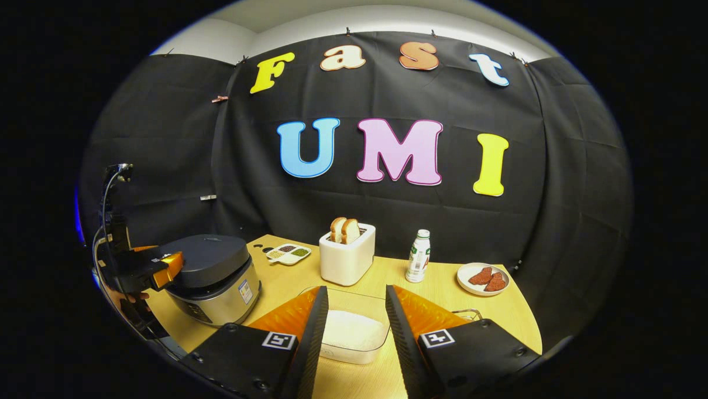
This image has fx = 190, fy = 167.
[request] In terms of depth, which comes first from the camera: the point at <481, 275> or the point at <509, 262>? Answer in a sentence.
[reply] Between the point at <481, 275> and the point at <509, 262>, the one that comes first in depth is the point at <481, 275>.
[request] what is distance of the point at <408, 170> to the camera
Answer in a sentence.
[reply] Looking through the camera, the point at <408, 170> is about 30 inches away.
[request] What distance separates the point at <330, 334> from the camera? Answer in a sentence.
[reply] Looking through the camera, the point at <330, 334> is about 12 inches away.
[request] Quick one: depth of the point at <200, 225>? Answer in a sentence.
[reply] By my estimate, the point at <200, 225> is 38 inches from the camera.
